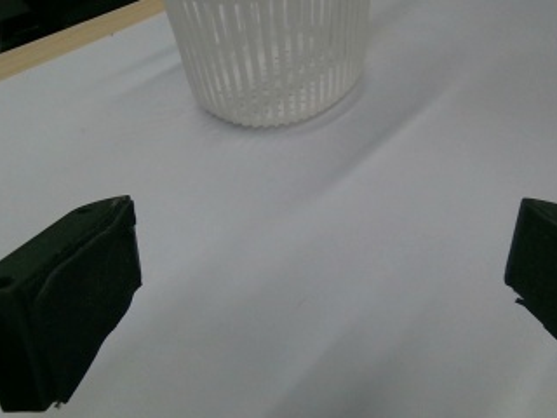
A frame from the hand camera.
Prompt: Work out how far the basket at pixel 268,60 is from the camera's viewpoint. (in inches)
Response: I'd estimate 7.7 inches.

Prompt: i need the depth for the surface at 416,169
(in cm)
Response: Approximately 20.9 centimetres.

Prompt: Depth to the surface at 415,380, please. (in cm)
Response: Estimated at 13.9 centimetres.

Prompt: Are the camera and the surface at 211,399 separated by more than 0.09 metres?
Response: Yes

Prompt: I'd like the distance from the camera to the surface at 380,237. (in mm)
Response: Looks like 181 millimetres.

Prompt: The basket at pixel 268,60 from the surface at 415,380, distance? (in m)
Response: The distance is about 0.163 metres.

